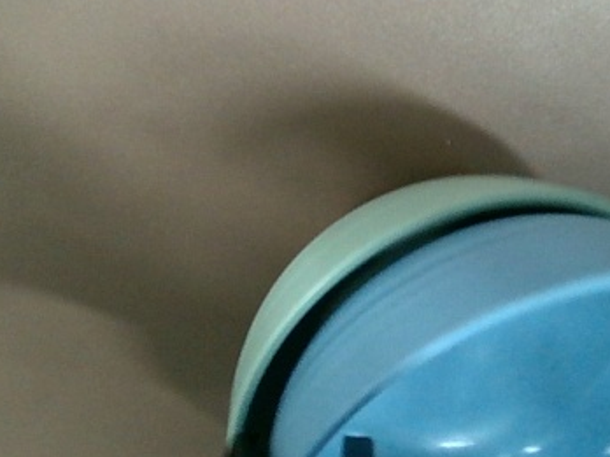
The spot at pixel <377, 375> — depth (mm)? 123 mm.
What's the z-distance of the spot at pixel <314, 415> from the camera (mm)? 133 mm.
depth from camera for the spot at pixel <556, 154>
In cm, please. 20.4 cm.
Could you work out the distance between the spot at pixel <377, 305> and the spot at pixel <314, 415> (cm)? 2.5 cm.
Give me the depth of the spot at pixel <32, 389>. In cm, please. 22.9 cm.
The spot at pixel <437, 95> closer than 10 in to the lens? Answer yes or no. Yes.
